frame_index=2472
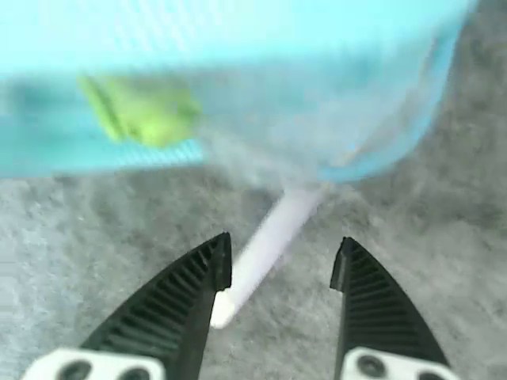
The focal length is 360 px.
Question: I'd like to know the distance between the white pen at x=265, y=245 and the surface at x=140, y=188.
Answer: Around 56mm.

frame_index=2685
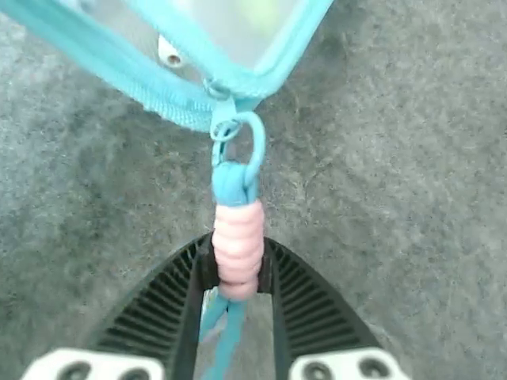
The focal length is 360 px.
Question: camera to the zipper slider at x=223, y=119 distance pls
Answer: About 121mm.

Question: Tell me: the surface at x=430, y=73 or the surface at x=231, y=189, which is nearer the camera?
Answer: the surface at x=231, y=189

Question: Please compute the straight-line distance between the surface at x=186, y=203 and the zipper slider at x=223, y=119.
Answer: That's roughly 103mm.

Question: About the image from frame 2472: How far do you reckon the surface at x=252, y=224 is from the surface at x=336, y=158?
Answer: Estimated: 42mm.

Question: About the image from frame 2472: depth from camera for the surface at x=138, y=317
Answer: It's about 88mm away.

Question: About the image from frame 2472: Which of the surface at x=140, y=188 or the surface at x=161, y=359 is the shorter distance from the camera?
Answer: The surface at x=161, y=359 is closest.

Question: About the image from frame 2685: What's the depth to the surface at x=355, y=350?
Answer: The surface at x=355, y=350 sits about 82mm away.

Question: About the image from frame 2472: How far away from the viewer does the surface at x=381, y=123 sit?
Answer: Its depth is about 126mm.

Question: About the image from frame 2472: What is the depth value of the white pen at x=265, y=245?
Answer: The depth is 143mm.

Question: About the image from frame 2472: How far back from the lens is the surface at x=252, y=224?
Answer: I'd estimate 142mm.

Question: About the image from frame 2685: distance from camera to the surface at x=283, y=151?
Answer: Its depth is about 224mm.

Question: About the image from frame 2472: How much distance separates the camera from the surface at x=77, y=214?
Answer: The camera is 151mm from the surface at x=77, y=214.

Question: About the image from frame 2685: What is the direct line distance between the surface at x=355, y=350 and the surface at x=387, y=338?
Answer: 154mm or so.

